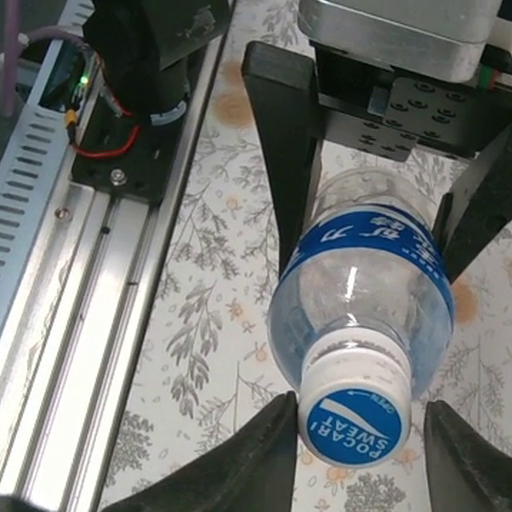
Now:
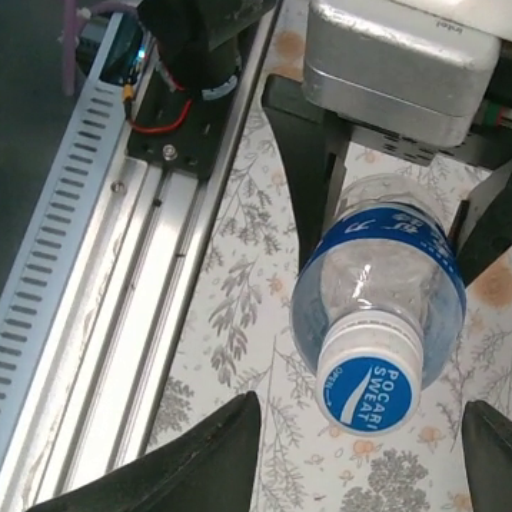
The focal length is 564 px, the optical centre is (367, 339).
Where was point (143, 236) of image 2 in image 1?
[92, 264]
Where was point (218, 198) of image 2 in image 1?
[170, 224]
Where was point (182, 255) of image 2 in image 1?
[134, 283]
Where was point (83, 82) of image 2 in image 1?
[21, 107]
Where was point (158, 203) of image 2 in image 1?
[106, 231]
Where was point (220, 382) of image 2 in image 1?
[182, 414]
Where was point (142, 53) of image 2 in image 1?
[85, 79]
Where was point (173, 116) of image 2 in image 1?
[121, 141]
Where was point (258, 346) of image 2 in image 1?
[220, 374]
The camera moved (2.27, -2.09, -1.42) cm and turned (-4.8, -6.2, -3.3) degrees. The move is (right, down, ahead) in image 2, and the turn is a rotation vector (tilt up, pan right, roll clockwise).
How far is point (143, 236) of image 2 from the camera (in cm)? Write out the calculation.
In image 1: (92, 264)
Lens distortion: small
Corrected for the turn = (92, 264) rotated by (4.8, 6.2, 3.3) degrees = (166, 206)
Disparity in y = 206 − 236 = -30 px
Pixels from centre = 206 − 339 = -133 px
Depth = (focal length × move down − pixels from centre × move ahead) / disparity = (564 × (-2.09) − (-133) × (-1.42)) / (-30) = (-1178.76 − 188.86) / (-30) = -1367.62 / (-30) = 45.6 cm
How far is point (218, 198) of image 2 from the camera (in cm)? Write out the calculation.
In image 1: (170, 224)
Lens distortion: small
Corrected for the turn = (170, 224) rotated by (4.8, 6.2, 3.3) degrees = (241, 169)
Disparity in y = 169 − 198 = -29 px
Pixels from centre = 169 − 339 = -170 px
Depth = (focal length × move down − pixels from centre × move ahead) / disparity = (564 × (-2.09) − (-170) × (-1.42)) / (-29) = (-1178.76 − 241.4) / (-29) = -1420.16 / (-29) = 49.0 cm
